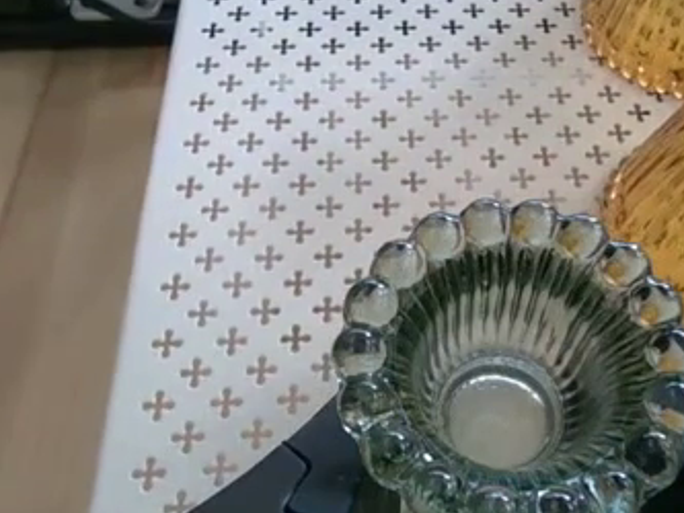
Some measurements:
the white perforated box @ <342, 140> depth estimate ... 20.1 cm
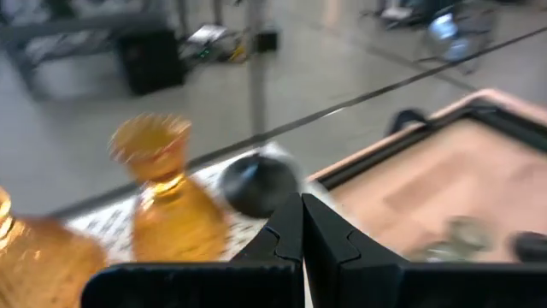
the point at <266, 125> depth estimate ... 203.1 cm
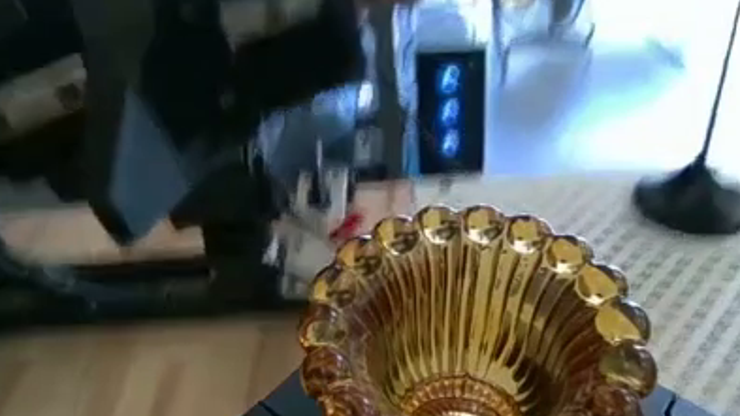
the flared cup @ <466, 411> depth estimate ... 7.7 cm
